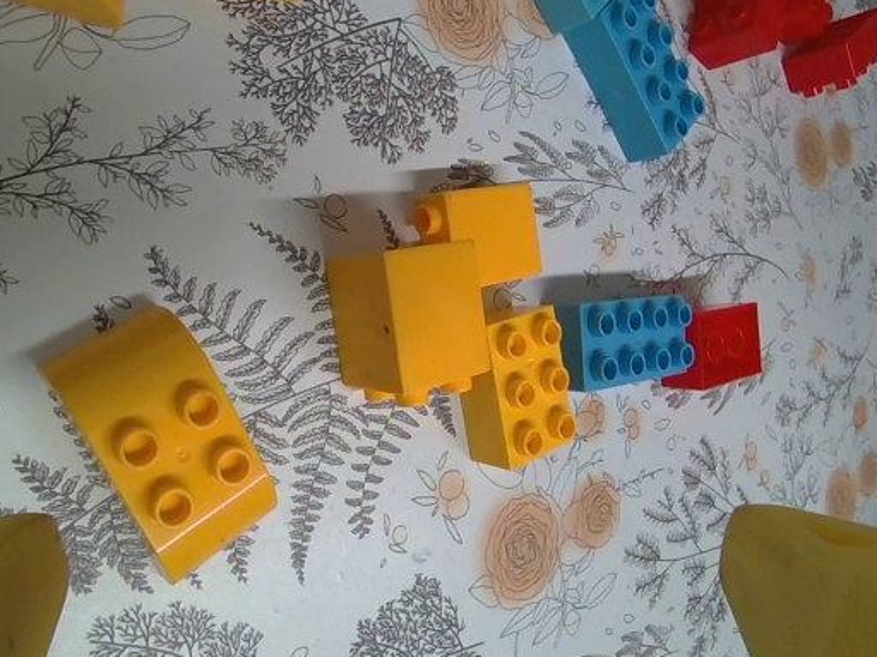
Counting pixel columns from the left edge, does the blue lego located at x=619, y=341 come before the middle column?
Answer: No
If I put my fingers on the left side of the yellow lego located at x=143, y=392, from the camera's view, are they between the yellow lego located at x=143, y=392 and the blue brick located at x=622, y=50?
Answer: No
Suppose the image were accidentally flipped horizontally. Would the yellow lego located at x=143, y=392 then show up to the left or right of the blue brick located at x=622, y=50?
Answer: Right
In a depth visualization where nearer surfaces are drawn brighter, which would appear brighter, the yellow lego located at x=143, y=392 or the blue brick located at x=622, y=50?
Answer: The yellow lego
